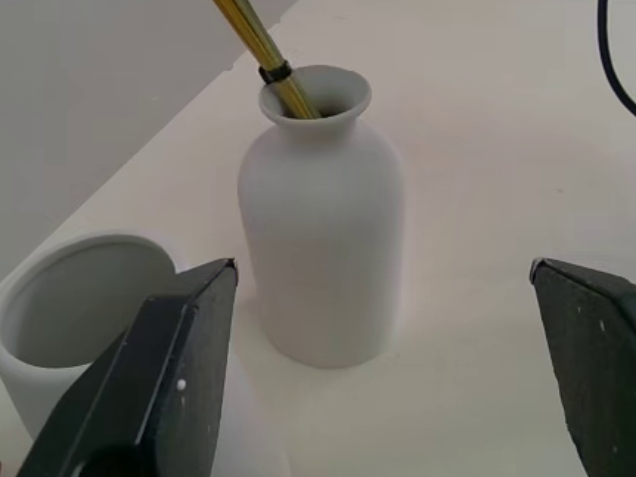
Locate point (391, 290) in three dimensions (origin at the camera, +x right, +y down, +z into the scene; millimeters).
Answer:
(37, 26, 288)

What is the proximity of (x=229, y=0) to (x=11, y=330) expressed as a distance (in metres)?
0.12

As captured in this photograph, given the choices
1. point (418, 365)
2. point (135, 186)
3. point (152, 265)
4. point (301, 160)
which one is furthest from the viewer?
point (135, 186)

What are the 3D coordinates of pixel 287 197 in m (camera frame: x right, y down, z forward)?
(-0.012, -0.017, 0.235)

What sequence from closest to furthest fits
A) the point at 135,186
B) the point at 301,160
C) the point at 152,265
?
the point at 152,265 < the point at 301,160 < the point at 135,186

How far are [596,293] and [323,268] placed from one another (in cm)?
17.8

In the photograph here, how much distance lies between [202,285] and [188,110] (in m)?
0.44

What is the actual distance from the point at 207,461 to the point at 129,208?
0.35 m

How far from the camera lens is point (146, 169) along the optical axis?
441 mm

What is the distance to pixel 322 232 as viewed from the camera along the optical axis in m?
0.24

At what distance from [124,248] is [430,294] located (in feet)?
0.63

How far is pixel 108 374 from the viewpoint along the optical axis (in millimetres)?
66

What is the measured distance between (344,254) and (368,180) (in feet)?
0.11

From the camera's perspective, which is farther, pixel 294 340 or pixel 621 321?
pixel 294 340

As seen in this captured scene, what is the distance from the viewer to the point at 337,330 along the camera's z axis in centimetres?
27.8

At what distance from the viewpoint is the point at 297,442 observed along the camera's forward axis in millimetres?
270

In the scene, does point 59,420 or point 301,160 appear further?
point 301,160

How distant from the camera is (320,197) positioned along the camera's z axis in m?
0.24

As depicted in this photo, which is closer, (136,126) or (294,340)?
(294,340)

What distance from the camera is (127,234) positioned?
0.18m

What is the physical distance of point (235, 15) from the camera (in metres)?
0.19

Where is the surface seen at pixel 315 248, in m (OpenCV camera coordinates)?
(-0.001, 0.004, 0.247)

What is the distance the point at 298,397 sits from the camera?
0.945 ft
